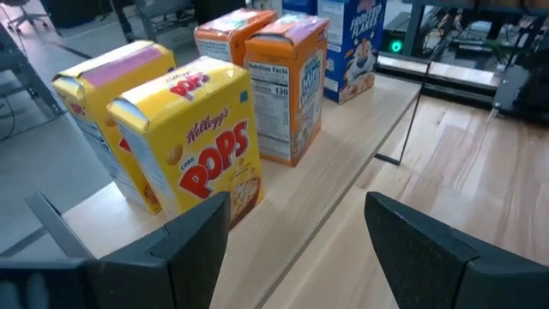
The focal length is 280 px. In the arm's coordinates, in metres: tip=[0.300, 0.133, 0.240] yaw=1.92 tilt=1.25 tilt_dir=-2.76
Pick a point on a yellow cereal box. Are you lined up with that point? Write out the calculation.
Yellow cereal box: at (184, 116)
Where the gripper would land if lowered straight down: below the image
Error right in the image ≈ -0.057 m
Error up in the image ≈ 0.053 m
Image right, in the arm's axes = (cos(yaw), sin(yaw)) = (cos(1.92), sin(1.92)) = (-0.342, 0.940)
Image up, in the arm's axes = (-sin(yaw), cos(yaw)) = (-0.940, -0.342)
Move = error right × image right + error up × image up = -0.057 × (-0.342, 0.940) + 0.053 × (-0.940, -0.342) = (-0.030, -0.072) m
Goal = tip + move = (0.300, 0.133) + (-0.030, -0.072) = (0.270, 0.061) m
Distance to move = √((-0.030)² + (-0.072)²) = 0.078 m
Lined up (within 0.02 m)? 0.078 ≥ 0.02, so no
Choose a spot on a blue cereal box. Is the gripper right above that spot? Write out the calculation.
Blue cereal box: at (355, 15)
Where the gripper would land if lowered straight down: below the image
Error right in the image ≈ 0.075 m
Error up in the image ≈ 0.249 m
Image right, in the arm's axes = (cos(yaw), sin(yaw)) = (cos(1.92), sin(1.92)) = (-0.342, 0.940)
Image up, in the arm's axes = (-sin(yaw), cos(yaw)) = (-0.940, -0.342)
Move = error right × image right + error up × image up = 0.075 × (-0.342, 0.940) + 0.249 × (-0.940, -0.342) = (-0.260, -0.015) m
Goal = tip + move = (0.300, 0.133) + (-0.260, -0.015) = (0.040, 0.118) m
Distance to move = √((-0.260)² + (-0.015)²) = 0.260 m
Lined up (within 0.02 m)? 0.260 ≥ 0.02, so no
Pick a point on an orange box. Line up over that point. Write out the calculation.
Orange box: at (221, 34)
Where the gripper would land if lowered straight down: below the image
Error right in the image ≈ -0.053 m
Error up in the image ≈ 0.164 m
Image right, in the arm's axes = (cos(yaw), sin(yaw)) = (cos(1.92), sin(1.92)) = (-0.342, 0.940)
Image up, in the arm's axes = (-sin(yaw), cos(yaw)) = (-0.940, -0.342)
Move = error right × image right + error up × image up = -0.053 × (-0.342, 0.940) + 0.164 × (-0.940, -0.342) = (-0.136, -0.106) m
Goal = tip + move = (0.300, 0.133) + (-0.136, -0.106) = (0.164, 0.027) m
Distance to move = √((-0.136)² + (-0.106)²) = 0.172 m
Lined up before moving (within 0.02 m)? 0.172 ≥ 0.02, so no
